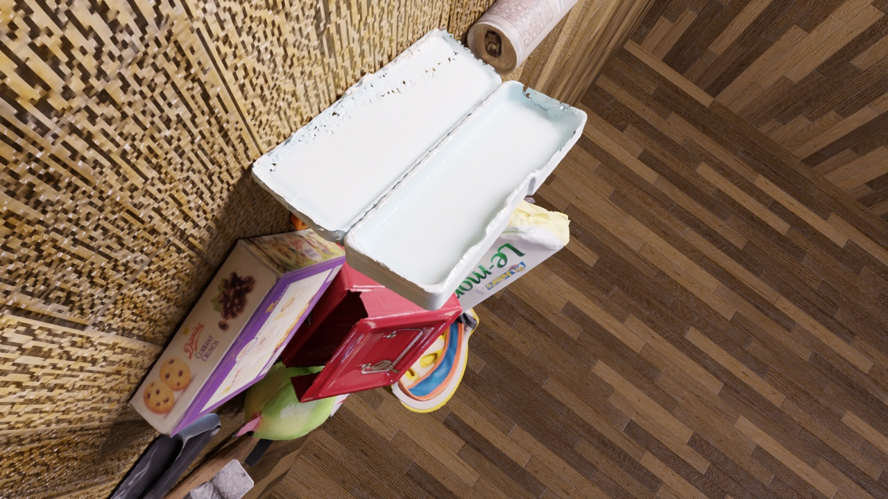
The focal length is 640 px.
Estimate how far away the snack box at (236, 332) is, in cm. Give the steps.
Endpoints: (308, 229), (162, 434)
True size ≈ 19.2 cm
Apparent size = √((308 − 162)² + (434 − 229)²) = 252 px
Distance = focal length × true size ÷ apparent size = 640 × 19.2 ÷ 252 = 48.8 cm
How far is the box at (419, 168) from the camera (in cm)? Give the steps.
Endpoints: (518, 81), (362, 273)
True size ≈ 15.6 cm
Apparent size = √((518 − 362)² + (273 − 81)²) = 247 px
Distance = focal length × true size ÷ apparent size = 640 × 15.6 ÷ 247 = 40.4 cm
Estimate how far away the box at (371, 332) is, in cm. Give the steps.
Endpoints: (299, 400), (456, 297)
True size ≈ 18.5 cm
Apparent size = √((456 − 299)² + (400 − 297)²) = 188 px
Distance = focal length × true size ÷ apparent size = 640 × 18.5 ÷ 188 = 63.0 cm
